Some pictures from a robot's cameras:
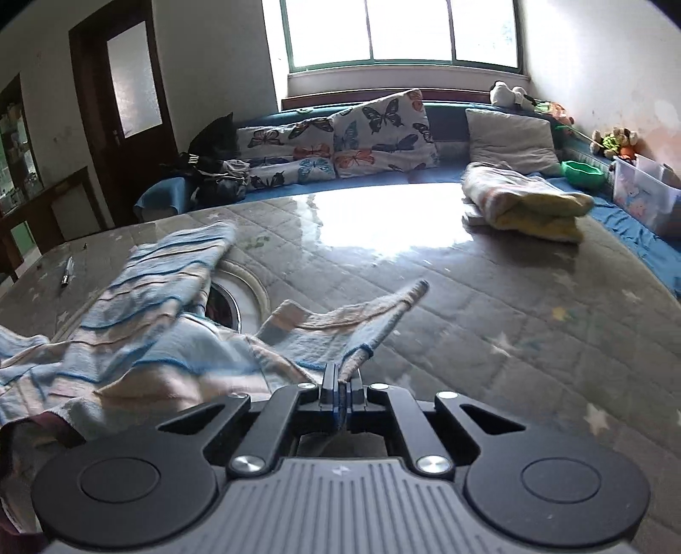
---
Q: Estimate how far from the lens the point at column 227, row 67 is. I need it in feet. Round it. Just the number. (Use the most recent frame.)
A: 5
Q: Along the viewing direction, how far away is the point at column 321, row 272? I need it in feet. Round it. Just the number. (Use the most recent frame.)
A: 1
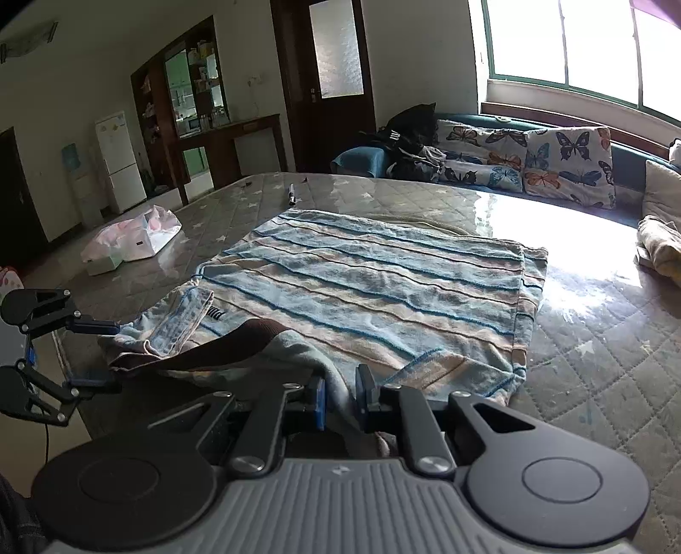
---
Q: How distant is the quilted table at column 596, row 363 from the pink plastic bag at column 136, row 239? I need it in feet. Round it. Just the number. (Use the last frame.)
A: 2
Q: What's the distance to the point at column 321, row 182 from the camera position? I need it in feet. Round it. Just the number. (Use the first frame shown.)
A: 5
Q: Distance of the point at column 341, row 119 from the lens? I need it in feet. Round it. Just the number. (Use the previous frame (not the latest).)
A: 5
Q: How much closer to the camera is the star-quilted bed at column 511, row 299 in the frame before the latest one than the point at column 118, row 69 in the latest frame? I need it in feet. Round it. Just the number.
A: 9
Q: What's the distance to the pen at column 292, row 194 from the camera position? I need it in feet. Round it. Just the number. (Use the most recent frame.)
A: 2
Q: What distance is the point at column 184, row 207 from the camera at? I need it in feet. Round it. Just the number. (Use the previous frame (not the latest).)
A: 4
